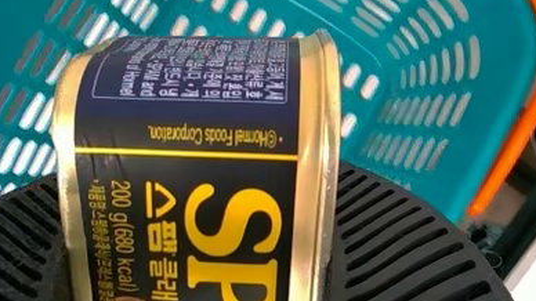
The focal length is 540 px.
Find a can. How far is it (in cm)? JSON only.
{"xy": [195, 141], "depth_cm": 9.0}
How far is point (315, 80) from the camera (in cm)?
9.2
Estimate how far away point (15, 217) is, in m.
0.10
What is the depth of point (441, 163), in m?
0.28
